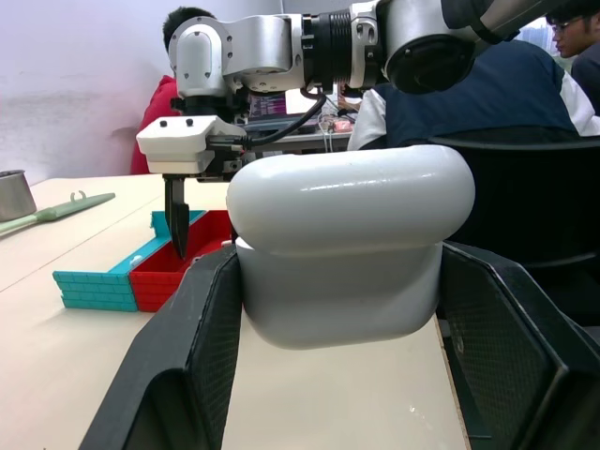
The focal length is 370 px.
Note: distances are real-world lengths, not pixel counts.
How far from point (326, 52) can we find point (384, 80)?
0.057 meters

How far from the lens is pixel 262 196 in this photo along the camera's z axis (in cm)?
7.4

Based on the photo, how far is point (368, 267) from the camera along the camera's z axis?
0.086 m

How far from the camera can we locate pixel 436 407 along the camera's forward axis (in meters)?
0.208

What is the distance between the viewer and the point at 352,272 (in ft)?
0.281

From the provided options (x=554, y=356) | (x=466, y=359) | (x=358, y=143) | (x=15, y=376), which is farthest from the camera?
(x=358, y=143)

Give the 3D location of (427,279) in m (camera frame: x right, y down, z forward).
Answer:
(0.031, 0.013, 0.088)

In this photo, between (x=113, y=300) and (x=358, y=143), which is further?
(x=358, y=143)

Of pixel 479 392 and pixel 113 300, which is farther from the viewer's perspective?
pixel 113 300

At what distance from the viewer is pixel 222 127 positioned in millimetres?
286

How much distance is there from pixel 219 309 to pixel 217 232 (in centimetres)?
37.3

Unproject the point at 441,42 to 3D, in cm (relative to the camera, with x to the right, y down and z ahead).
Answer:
(10.3, -13.4, 26.5)

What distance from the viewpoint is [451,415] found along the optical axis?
0.202 meters

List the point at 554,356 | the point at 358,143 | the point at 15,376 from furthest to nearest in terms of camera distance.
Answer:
the point at 358,143, the point at 15,376, the point at 554,356

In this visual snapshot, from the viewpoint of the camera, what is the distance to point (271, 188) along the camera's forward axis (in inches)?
2.93

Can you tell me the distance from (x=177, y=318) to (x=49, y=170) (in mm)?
1092

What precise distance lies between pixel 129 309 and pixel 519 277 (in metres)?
0.326

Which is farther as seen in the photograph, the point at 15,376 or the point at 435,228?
the point at 15,376

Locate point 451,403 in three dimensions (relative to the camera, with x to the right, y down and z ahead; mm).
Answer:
(88, 101, 209)

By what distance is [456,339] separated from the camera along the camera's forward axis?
86mm

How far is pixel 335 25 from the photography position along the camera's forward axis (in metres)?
0.287

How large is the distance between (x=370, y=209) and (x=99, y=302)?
0.329 metres

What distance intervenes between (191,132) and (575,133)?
1010 mm
